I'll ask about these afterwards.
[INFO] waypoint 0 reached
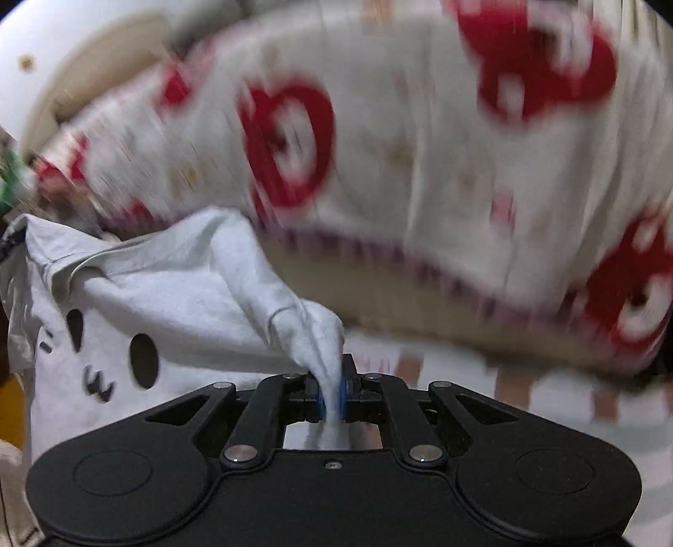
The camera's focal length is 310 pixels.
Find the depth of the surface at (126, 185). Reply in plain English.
Its depth is about 68.8 cm.
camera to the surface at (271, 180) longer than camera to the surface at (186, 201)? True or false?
False.
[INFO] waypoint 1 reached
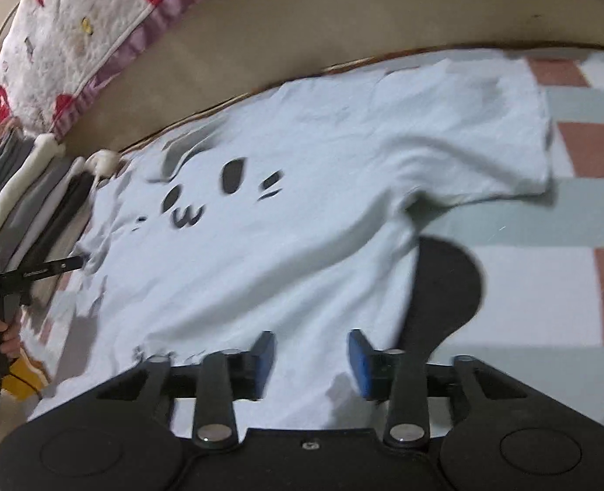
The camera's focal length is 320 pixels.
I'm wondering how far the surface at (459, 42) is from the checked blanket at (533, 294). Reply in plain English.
They're about 34.9 cm apart.
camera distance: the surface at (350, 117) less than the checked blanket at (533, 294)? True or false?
False.
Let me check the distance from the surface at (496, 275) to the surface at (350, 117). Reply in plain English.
~21.6 cm
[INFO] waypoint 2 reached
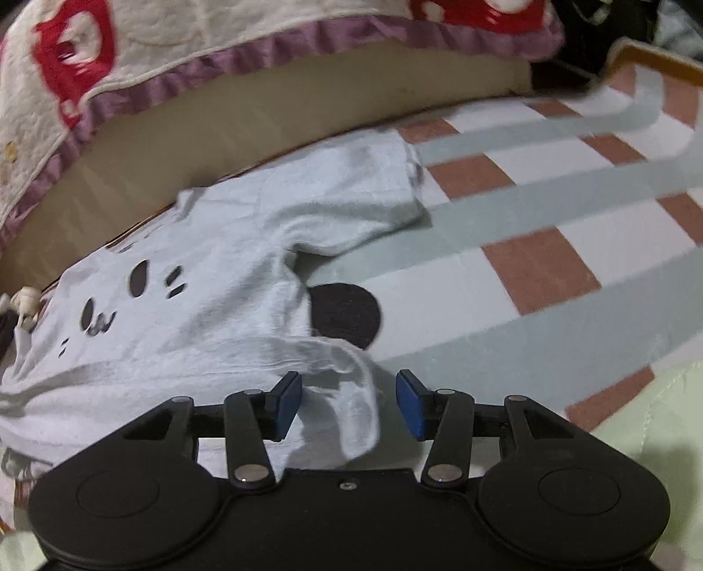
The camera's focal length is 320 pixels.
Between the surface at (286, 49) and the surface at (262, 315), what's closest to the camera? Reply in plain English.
the surface at (262, 315)
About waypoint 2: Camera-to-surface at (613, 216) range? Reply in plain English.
About 20.0 cm from the camera.
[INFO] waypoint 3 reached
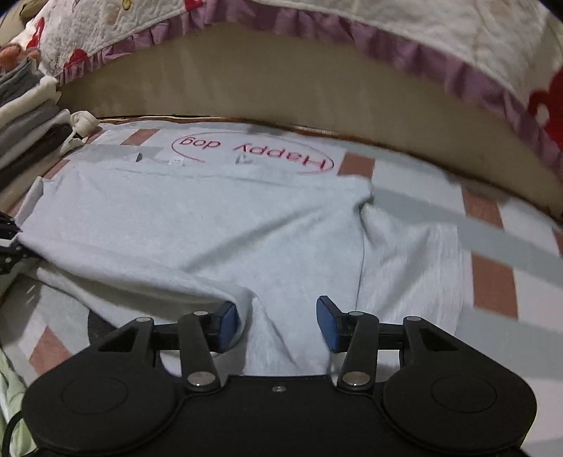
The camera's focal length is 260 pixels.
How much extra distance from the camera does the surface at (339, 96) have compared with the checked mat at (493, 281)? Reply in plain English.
13.5 cm, approximately.
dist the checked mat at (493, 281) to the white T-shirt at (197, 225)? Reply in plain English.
Somewhere around 32.8 cm.
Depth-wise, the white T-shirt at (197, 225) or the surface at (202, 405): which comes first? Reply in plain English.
It looks like the surface at (202, 405) is nearer.
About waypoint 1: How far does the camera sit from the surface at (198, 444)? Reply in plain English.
It's about 5.2 cm away.
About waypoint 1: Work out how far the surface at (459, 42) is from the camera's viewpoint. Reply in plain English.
Around 33.4 cm.
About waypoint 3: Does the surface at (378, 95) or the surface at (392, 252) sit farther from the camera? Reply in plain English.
The surface at (378, 95) sits farther back.
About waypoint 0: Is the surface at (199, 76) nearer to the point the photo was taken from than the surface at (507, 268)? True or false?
False.
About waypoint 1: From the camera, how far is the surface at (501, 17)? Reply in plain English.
27.5 cm, roughly.
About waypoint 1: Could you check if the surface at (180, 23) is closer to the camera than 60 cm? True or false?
True.
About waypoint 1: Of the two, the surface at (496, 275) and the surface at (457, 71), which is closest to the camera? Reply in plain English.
Looks like the surface at (496, 275).
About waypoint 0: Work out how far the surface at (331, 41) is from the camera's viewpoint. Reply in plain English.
Around 33.6 cm.
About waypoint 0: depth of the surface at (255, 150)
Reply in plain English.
47.0 cm.
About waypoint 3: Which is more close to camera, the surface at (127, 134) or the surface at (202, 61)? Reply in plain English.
That would be the surface at (202, 61).
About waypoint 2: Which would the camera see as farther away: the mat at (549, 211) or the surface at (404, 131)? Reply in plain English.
The surface at (404, 131), I'd say.
